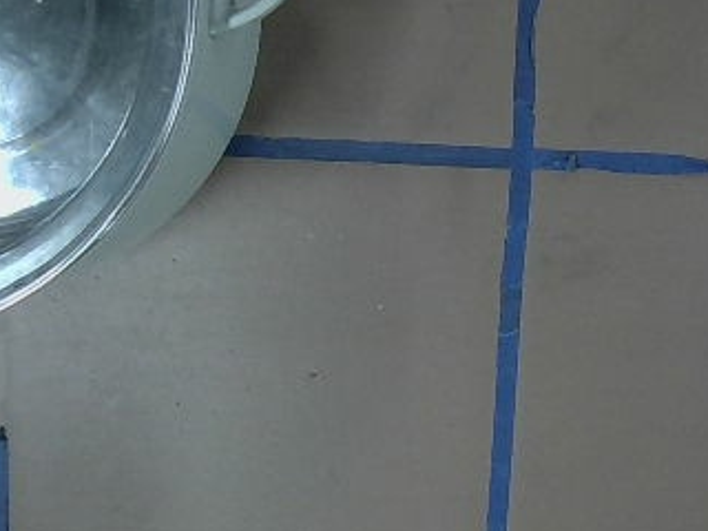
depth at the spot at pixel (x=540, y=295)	482 mm
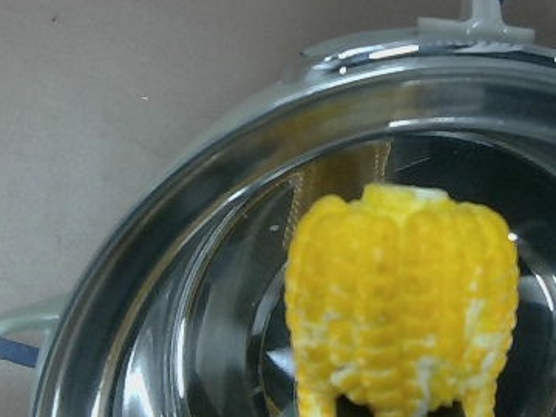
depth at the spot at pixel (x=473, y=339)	142 mm
